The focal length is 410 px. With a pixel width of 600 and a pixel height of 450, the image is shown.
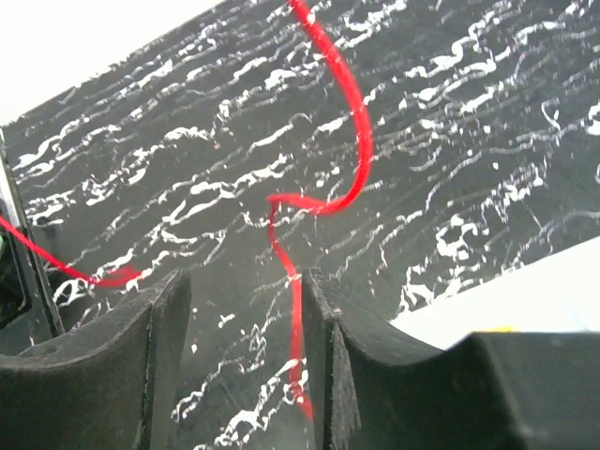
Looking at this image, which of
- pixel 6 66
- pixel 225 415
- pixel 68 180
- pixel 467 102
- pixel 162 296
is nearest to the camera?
pixel 162 296

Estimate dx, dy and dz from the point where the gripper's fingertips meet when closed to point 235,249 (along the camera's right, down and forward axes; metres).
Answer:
(-0.040, 0.004, 0.234)

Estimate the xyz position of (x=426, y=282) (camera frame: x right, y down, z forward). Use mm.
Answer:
(100, 46, 334)

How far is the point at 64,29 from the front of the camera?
1.956ft

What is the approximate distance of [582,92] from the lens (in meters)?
0.426

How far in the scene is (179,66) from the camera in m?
0.591

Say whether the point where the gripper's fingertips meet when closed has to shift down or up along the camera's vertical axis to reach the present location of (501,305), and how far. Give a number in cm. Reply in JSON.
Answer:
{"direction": "down", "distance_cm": 2.8}

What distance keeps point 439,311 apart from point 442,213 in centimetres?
15.1

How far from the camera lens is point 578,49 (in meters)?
0.462

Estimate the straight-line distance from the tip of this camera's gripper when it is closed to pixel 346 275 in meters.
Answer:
0.211

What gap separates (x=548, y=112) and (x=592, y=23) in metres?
0.158

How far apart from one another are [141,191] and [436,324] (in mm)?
348

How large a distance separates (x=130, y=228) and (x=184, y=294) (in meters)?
0.320

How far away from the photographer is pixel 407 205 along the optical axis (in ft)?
1.248

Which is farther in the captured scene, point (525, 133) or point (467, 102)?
point (467, 102)

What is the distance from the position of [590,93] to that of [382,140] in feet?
0.668

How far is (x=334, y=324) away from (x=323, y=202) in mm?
311

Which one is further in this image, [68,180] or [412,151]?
[68,180]

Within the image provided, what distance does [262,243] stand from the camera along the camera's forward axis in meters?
0.382

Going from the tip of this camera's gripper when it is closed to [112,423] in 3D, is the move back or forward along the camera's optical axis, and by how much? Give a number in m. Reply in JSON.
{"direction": "back", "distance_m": 0.079}

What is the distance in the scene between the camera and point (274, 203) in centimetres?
40.7

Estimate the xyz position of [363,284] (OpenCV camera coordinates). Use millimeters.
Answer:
(52, 49, 342)

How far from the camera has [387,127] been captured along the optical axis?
44.2cm

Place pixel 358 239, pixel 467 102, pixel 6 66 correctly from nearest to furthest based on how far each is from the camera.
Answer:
1. pixel 358 239
2. pixel 467 102
3. pixel 6 66

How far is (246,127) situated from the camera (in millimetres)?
482

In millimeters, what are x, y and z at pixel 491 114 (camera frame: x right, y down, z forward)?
(193, -112, 428)

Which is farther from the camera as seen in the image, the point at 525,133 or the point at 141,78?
the point at 141,78
